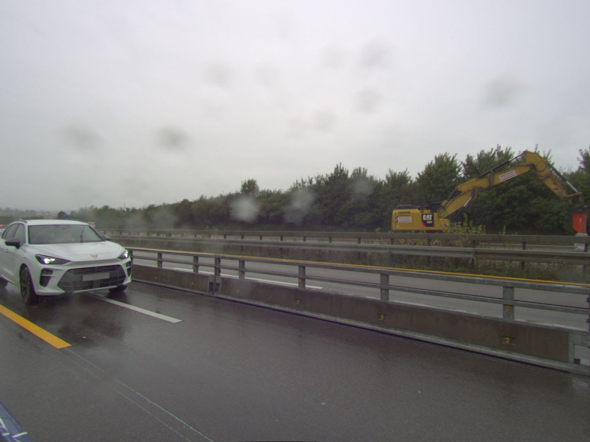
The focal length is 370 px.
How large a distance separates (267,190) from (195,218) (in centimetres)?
1318

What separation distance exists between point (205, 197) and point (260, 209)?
61.8ft

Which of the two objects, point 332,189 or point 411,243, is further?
point 332,189

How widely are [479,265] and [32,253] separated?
12131 millimetres

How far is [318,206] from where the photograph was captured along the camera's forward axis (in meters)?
44.4

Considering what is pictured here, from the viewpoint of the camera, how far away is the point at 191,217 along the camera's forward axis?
6382 cm

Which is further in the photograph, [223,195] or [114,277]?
[223,195]

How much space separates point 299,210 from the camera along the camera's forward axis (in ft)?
153

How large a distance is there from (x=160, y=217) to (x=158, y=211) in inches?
239

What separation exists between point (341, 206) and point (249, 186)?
19267mm

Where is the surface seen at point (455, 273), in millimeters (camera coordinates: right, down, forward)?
(4910, 1548, 11432)

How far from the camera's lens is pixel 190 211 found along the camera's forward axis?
209ft

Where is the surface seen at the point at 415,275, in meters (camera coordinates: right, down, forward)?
(3.38, 1.48, 10.48)

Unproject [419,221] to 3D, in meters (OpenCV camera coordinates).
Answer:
(8.24, 0.06, 24.71)

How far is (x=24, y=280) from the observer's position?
6.80m

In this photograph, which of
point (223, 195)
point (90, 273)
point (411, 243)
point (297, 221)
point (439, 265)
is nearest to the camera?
point (90, 273)

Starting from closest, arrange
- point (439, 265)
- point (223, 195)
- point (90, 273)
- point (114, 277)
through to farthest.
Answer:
1. point (90, 273)
2. point (114, 277)
3. point (439, 265)
4. point (223, 195)

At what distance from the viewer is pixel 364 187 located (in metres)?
42.4

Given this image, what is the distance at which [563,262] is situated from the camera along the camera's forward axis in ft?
32.3

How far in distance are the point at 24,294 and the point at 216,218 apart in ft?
171

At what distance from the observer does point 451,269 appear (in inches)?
459

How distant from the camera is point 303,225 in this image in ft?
155

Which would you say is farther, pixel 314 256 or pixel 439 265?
pixel 314 256
